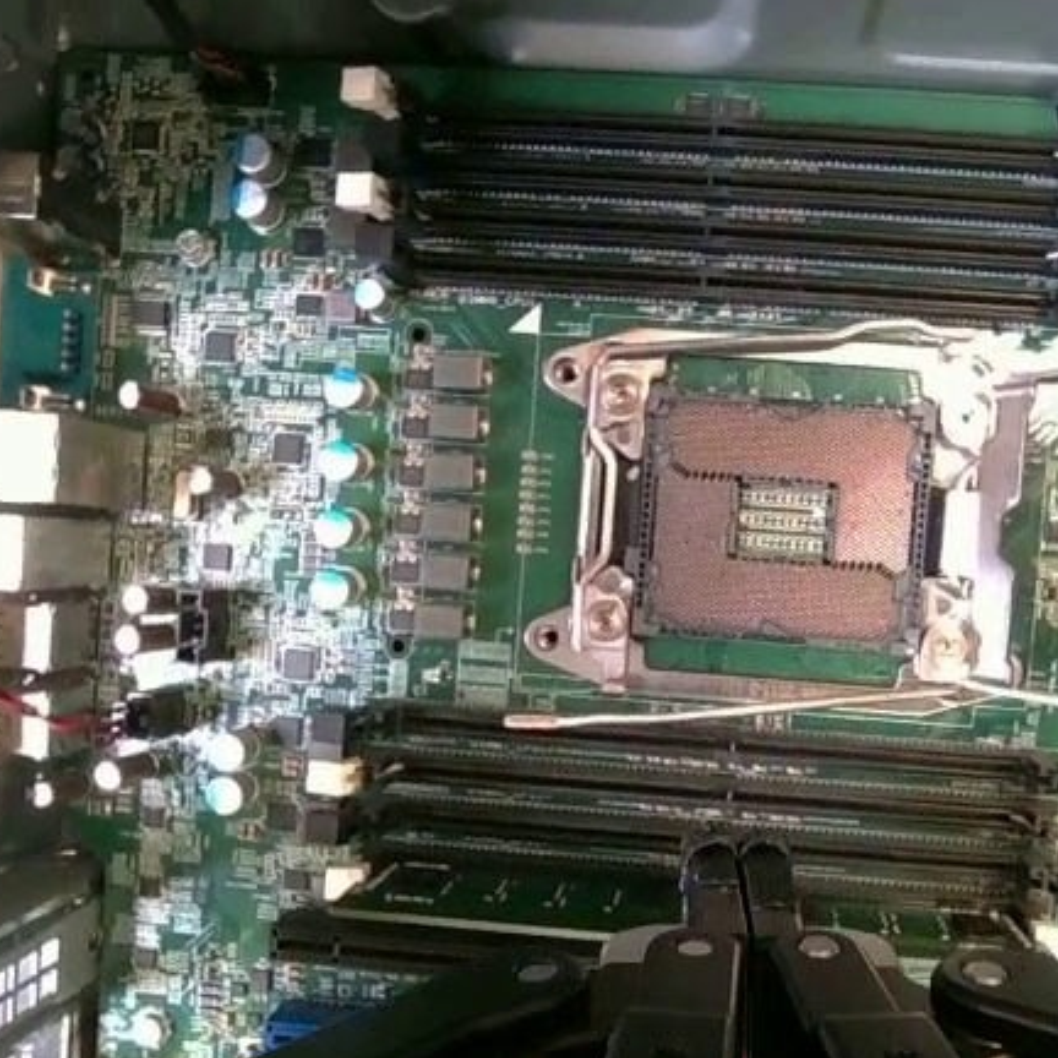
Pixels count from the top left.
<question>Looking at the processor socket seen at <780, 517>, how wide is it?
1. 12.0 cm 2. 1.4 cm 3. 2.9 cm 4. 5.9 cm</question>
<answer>4. 5.9 cm</answer>
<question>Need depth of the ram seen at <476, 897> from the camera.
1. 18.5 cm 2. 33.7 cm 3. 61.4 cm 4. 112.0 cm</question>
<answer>1. 18.5 cm</answer>
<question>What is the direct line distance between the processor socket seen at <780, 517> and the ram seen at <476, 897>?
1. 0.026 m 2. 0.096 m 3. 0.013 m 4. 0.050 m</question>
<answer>2. 0.096 m</answer>
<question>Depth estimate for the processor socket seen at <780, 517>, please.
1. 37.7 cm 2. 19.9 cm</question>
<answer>2. 19.9 cm</answer>
